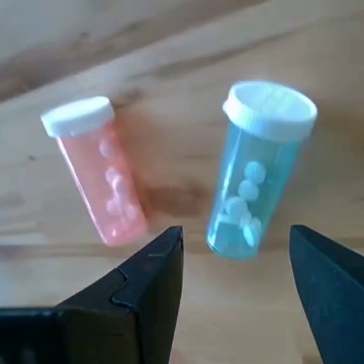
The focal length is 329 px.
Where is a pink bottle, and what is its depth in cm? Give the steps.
Pixel: (96, 169)
Edges: (72, 101), (123, 245)
Apparent size = sqrt((123 - 72)**2 + (245 - 101)**2) = 153 px
Actual size ~ 6.8 cm
Depth = focal length * actual size / apparent size = 329 * 6.8 / 153 = 14.6 cm
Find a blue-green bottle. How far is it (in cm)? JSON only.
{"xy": [254, 173], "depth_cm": 10.7}
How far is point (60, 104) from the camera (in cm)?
14.7
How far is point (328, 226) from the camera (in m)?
0.124
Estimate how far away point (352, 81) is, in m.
0.097
